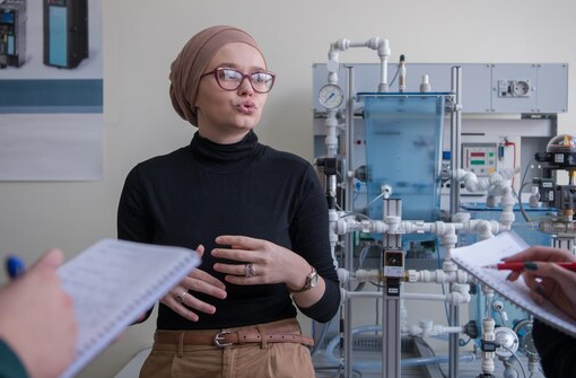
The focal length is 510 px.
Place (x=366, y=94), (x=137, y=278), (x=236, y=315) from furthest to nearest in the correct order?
(x=366, y=94) → (x=236, y=315) → (x=137, y=278)

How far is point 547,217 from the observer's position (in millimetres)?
1787

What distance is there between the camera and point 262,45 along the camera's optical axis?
2526 millimetres

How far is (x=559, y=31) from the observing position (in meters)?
2.49

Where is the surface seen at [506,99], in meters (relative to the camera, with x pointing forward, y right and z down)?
(2.33, 0.99, -0.41)

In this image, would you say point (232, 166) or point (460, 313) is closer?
point (232, 166)

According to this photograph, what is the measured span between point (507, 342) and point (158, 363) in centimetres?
136

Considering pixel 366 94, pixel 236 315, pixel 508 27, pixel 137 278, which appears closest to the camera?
pixel 137 278

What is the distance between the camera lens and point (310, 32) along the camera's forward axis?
2518 millimetres

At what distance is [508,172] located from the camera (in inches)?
78.4

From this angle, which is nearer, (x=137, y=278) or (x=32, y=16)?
(x=137, y=278)

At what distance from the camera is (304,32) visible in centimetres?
252

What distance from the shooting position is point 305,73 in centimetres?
253

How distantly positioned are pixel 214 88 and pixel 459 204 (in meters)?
1.29

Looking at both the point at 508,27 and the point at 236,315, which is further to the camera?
the point at 508,27

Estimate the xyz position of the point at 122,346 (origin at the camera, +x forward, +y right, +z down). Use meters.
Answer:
(2.62, -0.84, 0.80)

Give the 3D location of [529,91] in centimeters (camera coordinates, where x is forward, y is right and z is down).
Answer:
(231, 108, -44)

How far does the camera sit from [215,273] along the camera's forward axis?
1.04 meters

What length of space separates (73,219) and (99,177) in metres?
0.26

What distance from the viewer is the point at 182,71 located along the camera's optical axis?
1.15m

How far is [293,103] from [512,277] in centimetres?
183

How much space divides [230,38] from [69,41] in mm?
1797

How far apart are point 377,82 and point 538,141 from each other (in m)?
0.90
